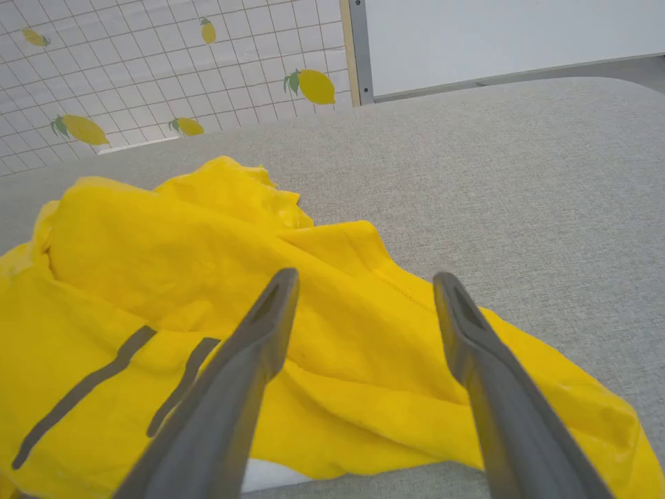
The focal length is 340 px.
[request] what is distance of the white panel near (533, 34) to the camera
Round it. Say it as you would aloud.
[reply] ninety-four centimetres
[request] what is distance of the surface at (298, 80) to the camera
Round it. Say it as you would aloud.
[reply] eighty-two centimetres
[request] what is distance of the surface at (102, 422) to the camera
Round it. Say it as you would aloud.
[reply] fifteen centimetres
